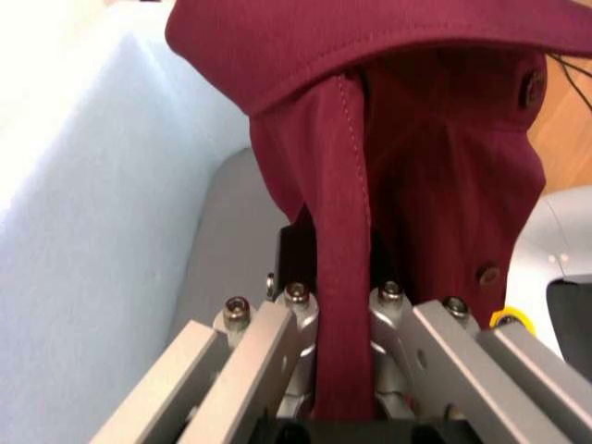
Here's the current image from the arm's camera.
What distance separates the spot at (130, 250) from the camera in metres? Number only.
0.608
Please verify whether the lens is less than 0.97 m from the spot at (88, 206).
Yes
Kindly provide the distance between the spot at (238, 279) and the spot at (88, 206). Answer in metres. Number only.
0.300
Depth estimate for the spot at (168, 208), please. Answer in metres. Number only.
0.708
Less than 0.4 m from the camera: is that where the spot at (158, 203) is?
No
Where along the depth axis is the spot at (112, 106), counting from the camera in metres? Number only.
0.603
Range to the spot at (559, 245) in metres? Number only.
0.545
